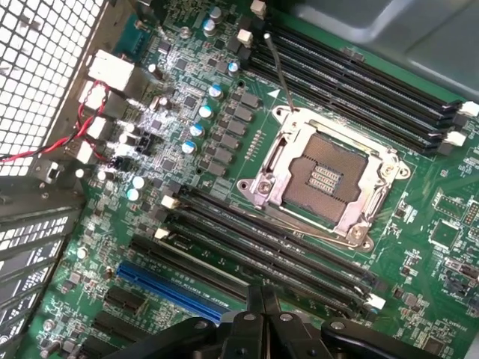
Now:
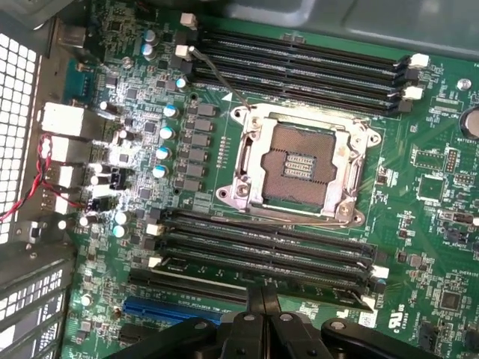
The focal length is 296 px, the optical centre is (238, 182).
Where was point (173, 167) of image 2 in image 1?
[202, 147]
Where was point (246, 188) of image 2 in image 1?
[268, 186]
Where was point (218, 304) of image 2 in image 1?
[209, 290]
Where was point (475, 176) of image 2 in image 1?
out of view
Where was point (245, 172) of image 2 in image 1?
[272, 171]
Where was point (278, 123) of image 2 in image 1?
[316, 132]
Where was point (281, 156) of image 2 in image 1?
[310, 165]
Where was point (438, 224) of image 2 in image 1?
[442, 271]
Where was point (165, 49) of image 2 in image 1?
[225, 30]
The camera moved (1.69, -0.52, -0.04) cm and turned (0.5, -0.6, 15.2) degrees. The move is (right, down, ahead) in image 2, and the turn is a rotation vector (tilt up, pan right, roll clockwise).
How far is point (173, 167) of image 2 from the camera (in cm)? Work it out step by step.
Match in image 1: (202, 147)
Lens distortion: small
Without the rotation = (202, 147) rotated by (-0.5, 0.6, -15.2) degrees = (198, 160)
Disparity in x = 198 − 173 = 25 px
Pixels from centre = 198 − 238 = -40 px
Depth = (focal length × move right − pixels from centre × move ahead) / disparity = (296 × 1.69 − (-40) × (-0.04)) / 25 = (500.24 − 1.6) / 25 = 498.64 / 25 = 19.9 cm
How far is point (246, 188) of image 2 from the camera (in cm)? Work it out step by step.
Match in image 1: (268, 186)
Lens distortion: small
Without the rotation = (268, 186) rotated by (-0.5, 0.6, -15.2) degrees = (271, 180)
Disparity in x = 271 − 246 = 25 px
Pixels from centre = 271 − 238 = 33 px
Depth = (focal length × move right − pixels from centre × move ahead) / disparity = (296 × 1.69 − 33 × (-0.04)) / 25 = (500.24 − (-1.32)) / 25 = 501.56 / 25 = 20.1 cm
